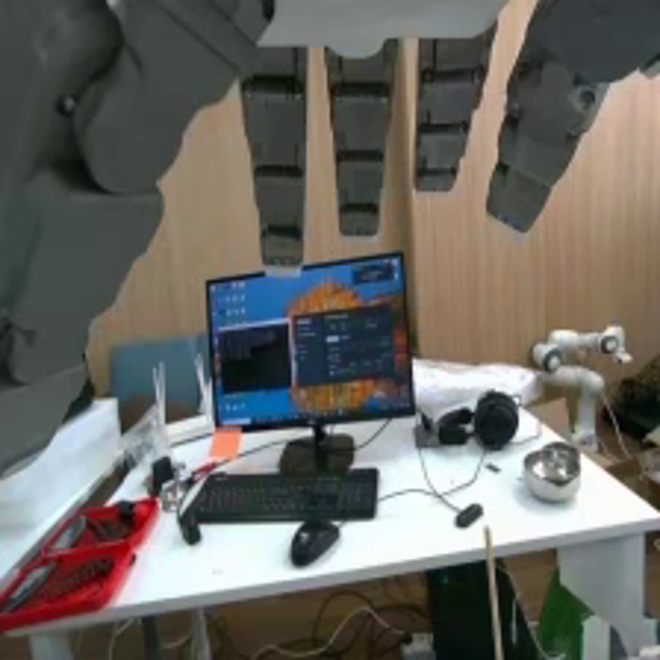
**Report the point-to-point distance between the metal bowl seen at (552, 469) and the monitor seen at (319, 346). Report lengths in cm. Roughly is fine.**
58 cm

**Would the metal bowl seen at (552, 469) go between two walls 20 cm apart? Yes or no?**
Yes

**The metal bowl seen at (552, 469) or the monitor seen at (319, 346): which one is nearer the camera?**
The metal bowl

